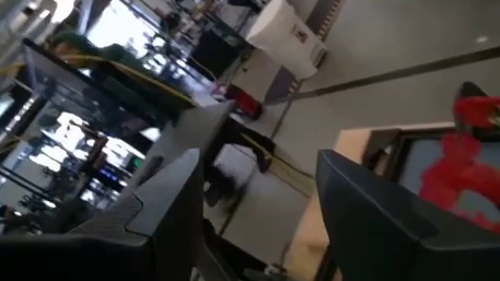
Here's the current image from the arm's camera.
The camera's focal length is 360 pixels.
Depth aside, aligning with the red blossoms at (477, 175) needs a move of 0.113 meters right and 0.040 meters down.
